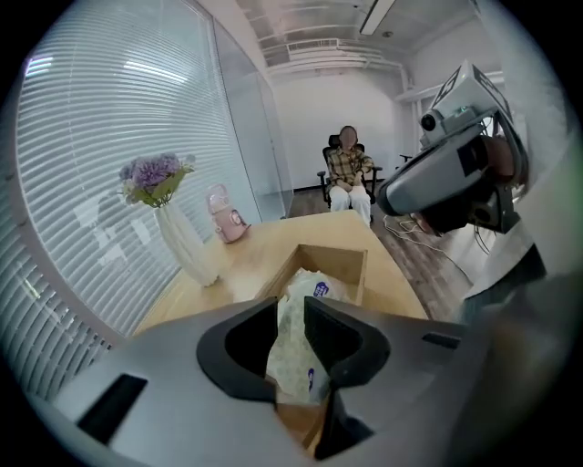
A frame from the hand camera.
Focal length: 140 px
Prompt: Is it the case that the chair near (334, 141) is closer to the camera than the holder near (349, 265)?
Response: no

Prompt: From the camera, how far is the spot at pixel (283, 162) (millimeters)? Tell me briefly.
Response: From the viewpoint of this photo, the spot at pixel (283, 162) is 2428 mm away.

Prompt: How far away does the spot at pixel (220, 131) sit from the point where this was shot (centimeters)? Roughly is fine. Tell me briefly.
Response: The camera is separated from the spot at pixel (220, 131) by 67 cm.

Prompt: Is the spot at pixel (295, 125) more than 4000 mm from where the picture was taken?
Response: no

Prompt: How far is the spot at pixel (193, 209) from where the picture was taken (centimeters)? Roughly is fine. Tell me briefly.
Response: In this image, the depth of the spot at pixel (193, 209) is roughly 50 cm.

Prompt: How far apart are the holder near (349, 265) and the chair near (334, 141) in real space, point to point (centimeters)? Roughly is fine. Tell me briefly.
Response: The distance from the holder near (349, 265) to the chair near (334, 141) is 172 cm.

